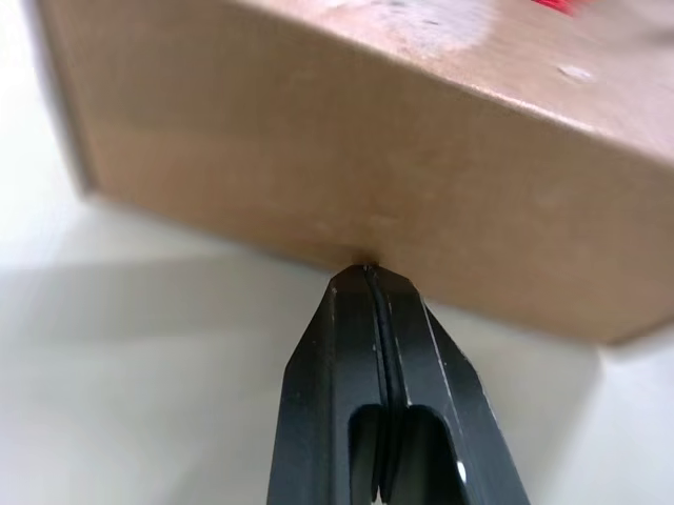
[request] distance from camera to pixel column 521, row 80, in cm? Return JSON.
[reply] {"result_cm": 6.6}
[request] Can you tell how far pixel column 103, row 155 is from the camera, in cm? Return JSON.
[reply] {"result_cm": 8.6}
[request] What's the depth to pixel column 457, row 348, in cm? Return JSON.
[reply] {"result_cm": 6.7}
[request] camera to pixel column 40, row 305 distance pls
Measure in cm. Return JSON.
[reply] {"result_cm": 9.1}
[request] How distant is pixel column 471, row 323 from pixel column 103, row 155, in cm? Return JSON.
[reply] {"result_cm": 9.7}
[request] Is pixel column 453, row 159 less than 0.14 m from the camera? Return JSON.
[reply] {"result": true}
